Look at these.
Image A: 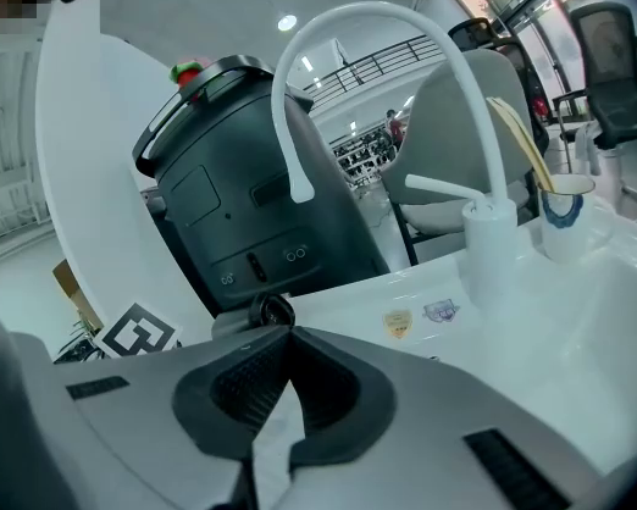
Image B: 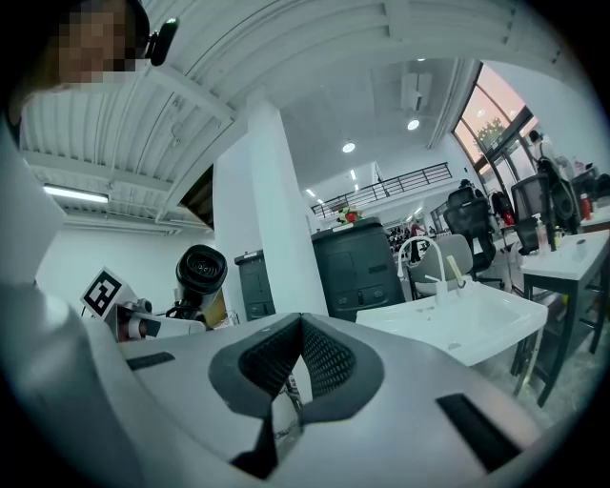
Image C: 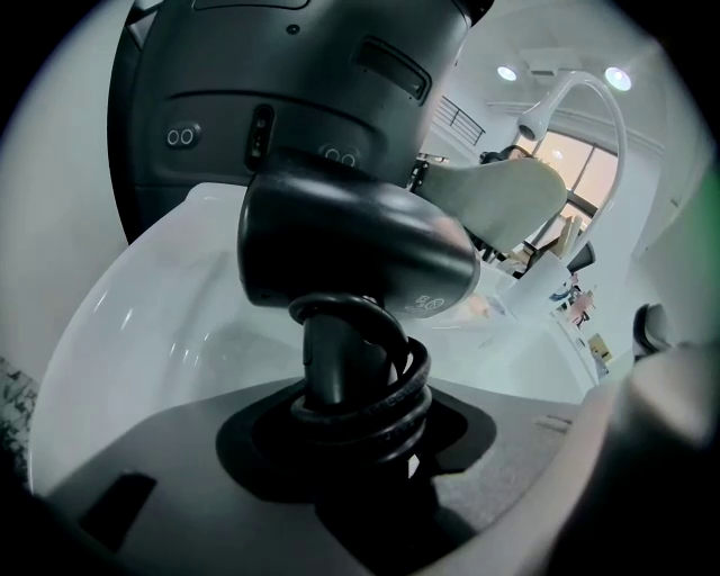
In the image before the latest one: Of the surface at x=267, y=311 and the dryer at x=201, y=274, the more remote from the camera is the surface at x=267, y=311.
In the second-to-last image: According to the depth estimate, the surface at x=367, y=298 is 844 mm from the camera.
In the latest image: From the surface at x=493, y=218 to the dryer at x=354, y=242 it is 493 mm.
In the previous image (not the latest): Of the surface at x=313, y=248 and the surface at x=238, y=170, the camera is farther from the surface at x=238, y=170.
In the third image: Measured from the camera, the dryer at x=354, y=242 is 85 mm away.
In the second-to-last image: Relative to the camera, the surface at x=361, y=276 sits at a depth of 873 mm.
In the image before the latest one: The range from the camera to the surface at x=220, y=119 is 1121 mm.
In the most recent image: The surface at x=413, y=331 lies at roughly 145 mm from the camera.
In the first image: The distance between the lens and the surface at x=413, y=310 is 235 mm.
